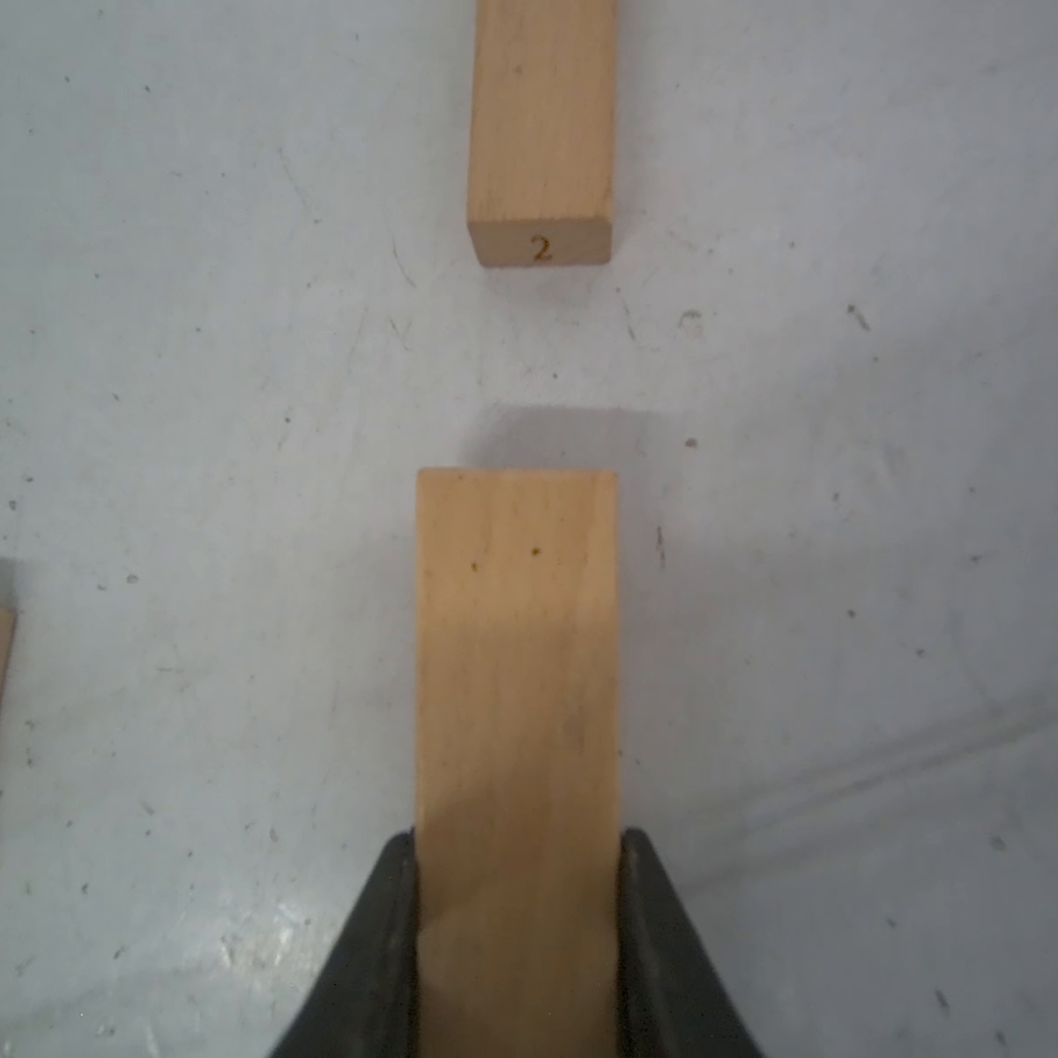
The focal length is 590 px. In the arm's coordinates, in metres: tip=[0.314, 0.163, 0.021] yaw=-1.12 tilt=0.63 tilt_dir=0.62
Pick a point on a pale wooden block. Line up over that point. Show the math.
Pale wooden block: pixel (544, 82)
Going straight down, the gripper lands at: (522, 867)
Gap right in the image: about 0.005 m
Gap up in the image: about 0.119 m
Image right, in the arm's axes = (cos(yaw), sin(yaw)) = (cos(-1.12), sin(-1.12)) = (0.436, -0.900)
Image up, in the arm's axes = (-sin(yaw), cos(yaw)) = (0.900, 0.436)
Move = gap right * image right + gap up * image up = 0.005 * (0.436, -0.900) + 0.119 * (0.900, 0.436) = (0.109, 0.047) m
New position = tip + move = (0.314, 0.163) + (0.109, 0.047) = (0.423, 0.210) m
Length of the move = sqrt(0.109^2 + 0.047^2) = 0.119 m
Lined up before the move (within 0.02 m)? 0.119 >= 0.02, so no
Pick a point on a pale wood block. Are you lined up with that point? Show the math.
Pale wood block: pixel (515, 531)
Going straight down, the gripper lands at: (522, 867)
Gap right in the image: about 0.001 m
Gap up in the image: about 0.048 m
Image right, in the arm's axes = (cos(yaw), sin(yaw)) = (cos(-1.12), sin(-1.12)) = (0.436, -0.900)
Image up, in the arm's axes = (-sin(yaw), cos(yaw)) = (0.900, 0.436)
Move = gap right * image right + gap up * image up = 0.001 * (0.436, -0.900) + 0.048 * (0.900, 0.436) = (0.044, 0.020) m
New position = tip + move = (0.314, 0.163) + (0.044, 0.020) = (0.358, 0.183) m
Length of the move = sqrt(0.044^2 + 0.020^2) = 0.048 m
Lined up (within 0.02 m)? 0.048 >= 0.02, so no
